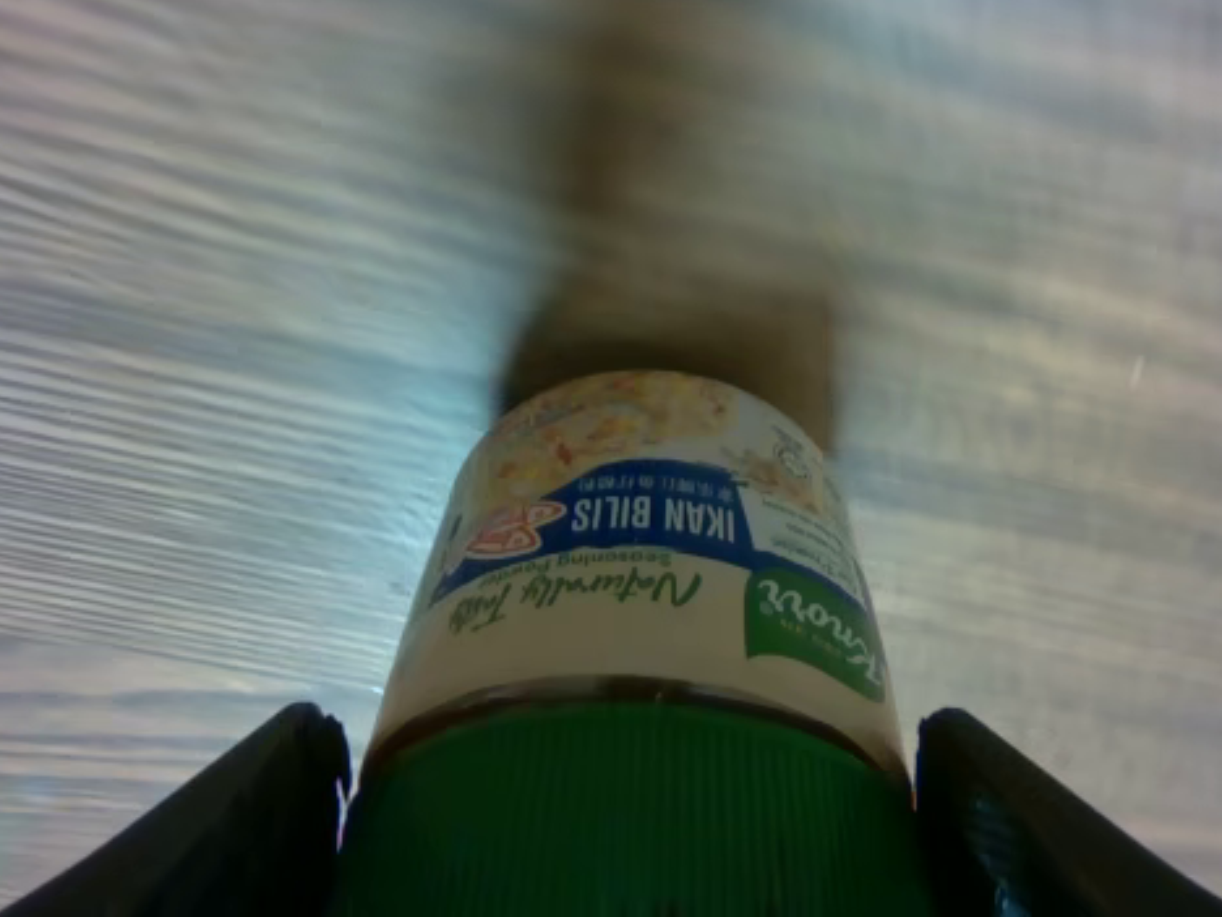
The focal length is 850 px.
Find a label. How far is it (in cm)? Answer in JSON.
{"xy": [646, 555], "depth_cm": 9.0}
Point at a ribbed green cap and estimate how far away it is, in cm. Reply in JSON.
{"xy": [599, 808], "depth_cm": 6.8}
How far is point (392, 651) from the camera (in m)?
0.187
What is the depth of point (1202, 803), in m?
0.207
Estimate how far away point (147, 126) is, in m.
0.124
